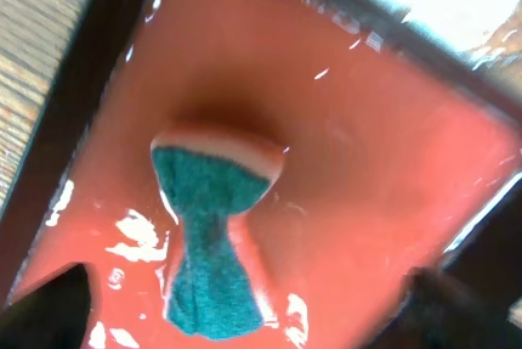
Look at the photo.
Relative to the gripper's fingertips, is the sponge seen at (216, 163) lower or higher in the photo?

higher

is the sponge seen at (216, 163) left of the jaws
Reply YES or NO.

YES

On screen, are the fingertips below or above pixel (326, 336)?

above

